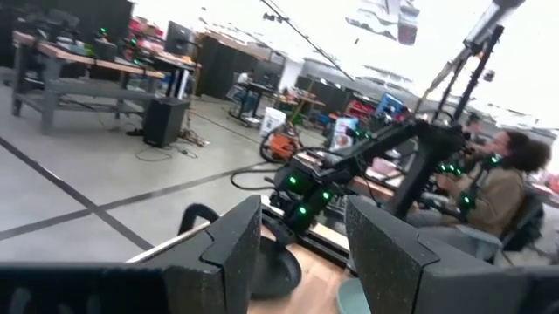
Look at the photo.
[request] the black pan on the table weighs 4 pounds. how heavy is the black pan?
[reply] the black pan weighs 4 pounds.
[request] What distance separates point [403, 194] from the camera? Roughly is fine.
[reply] 0.6 meters
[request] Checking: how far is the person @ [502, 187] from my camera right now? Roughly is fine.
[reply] 1.7 meters
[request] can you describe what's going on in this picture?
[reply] it's a tilted view of a big, bright workshop or lab, with a gripper's dark fingers at the bottom and a black robot arm over a table just past them. there's a black pan and a pale teal dish on the table, and a person with curly dark hair is off to the right. more workbenches and equipment fill the background.
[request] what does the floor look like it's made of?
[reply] smooth grey concrete, it seems
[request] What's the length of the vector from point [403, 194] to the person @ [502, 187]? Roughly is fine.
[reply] 1.5 meters
